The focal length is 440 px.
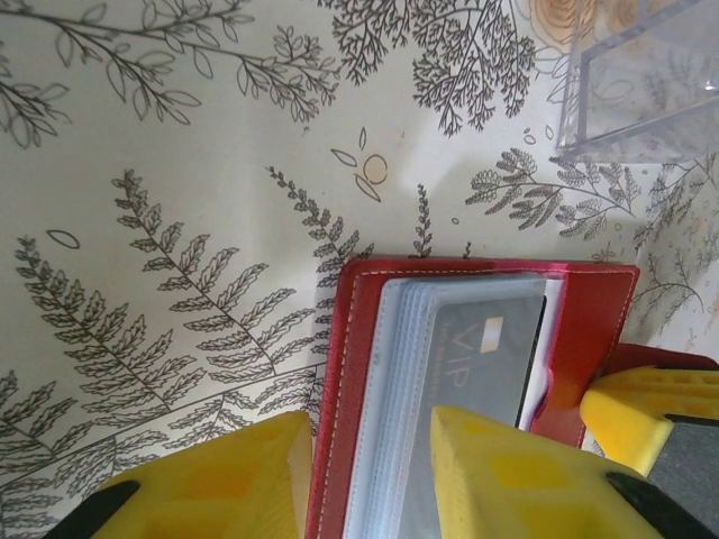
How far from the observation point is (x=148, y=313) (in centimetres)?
8.8

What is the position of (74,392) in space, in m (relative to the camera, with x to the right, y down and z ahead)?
(-0.056, 0.024, 0.084)

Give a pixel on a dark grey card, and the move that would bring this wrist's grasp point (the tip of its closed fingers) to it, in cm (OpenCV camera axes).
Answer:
(483,348), offset (3.5, -1.0, 4.0)

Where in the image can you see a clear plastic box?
(640, 79)

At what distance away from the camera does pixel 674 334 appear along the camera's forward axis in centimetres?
26.3

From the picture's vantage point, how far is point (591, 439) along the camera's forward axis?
0.221 metres

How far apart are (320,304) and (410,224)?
0.034 meters

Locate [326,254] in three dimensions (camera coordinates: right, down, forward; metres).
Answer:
(-0.009, -0.004, 0.108)

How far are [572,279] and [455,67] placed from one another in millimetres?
92

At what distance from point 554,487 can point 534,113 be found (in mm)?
115

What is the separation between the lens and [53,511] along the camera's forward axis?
0.087 meters

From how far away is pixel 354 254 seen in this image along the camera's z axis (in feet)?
0.371

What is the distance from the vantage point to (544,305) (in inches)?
6.07

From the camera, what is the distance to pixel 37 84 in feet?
0.228

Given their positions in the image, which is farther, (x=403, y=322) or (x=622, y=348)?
(x=622, y=348)

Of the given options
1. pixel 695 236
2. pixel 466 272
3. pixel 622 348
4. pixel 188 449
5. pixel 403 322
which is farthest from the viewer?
pixel 695 236

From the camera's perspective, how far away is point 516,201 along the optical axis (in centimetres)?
14.5

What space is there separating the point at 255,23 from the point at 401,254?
6.6 centimetres

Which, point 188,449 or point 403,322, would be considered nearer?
point 188,449
